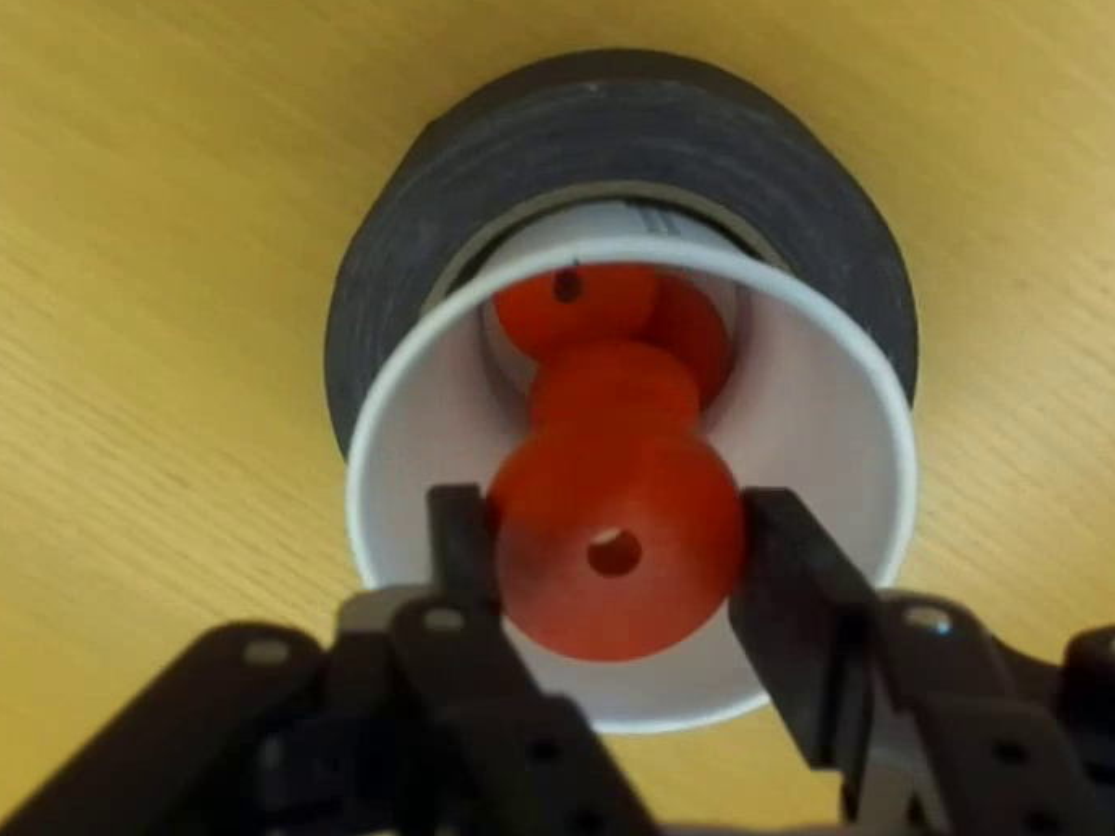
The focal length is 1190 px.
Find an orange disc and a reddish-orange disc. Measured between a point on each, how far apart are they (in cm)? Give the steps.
Orange disc: pixel (615, 498), depth ≈ 16.0 cm
Reddish-orange disc: pixel (687, 328), depth ≈ 23.2 cm
Offset across the image ≈ 3.9 cm
Depth offset = 23.2 - 16.0 = 7.2 cm
Total distance = √(offset across the image² + depth offset²) = √(3.9² + 7.2²) = 8.2 cm
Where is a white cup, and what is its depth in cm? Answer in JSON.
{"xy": [809, 430], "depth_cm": 21.1}
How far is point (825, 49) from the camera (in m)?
0.260
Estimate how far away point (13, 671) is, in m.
0.361
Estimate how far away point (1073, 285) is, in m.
0.273
